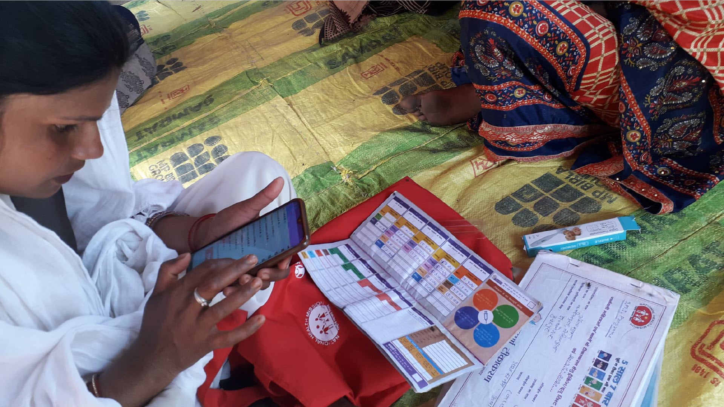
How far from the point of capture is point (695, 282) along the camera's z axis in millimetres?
844

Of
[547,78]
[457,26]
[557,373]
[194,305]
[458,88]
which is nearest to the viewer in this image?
[194,305]

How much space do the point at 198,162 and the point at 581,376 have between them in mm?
1019

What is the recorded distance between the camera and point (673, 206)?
932mm

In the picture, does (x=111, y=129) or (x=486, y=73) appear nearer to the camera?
(x=111, y=129)

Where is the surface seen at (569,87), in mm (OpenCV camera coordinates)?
(434, -243, 985)

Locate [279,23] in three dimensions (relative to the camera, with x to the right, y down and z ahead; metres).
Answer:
(-0.29, -0.64, 1.67)

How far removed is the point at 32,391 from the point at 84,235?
32 cm

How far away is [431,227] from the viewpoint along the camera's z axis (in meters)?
0.91

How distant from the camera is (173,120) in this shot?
4.54ft

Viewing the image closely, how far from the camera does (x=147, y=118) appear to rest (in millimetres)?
1408

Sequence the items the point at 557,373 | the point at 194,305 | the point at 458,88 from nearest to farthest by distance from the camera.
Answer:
1. the point at 194,305
2. the point at 557,373
3. the point at 458,88

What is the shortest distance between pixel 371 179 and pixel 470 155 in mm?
254

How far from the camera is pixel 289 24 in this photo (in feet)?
5.46

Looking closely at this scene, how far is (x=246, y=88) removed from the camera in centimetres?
144

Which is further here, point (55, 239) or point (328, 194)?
point (328, 194)

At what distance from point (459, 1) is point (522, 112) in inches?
30.4

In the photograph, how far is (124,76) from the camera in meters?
1.42

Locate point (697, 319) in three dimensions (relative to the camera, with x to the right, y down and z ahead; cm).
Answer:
(56, 19, 79)

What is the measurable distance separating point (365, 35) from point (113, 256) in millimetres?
1136

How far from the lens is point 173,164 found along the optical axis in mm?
1270

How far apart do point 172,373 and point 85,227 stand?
37 cm

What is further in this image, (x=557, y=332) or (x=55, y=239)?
(x=557, y=332)
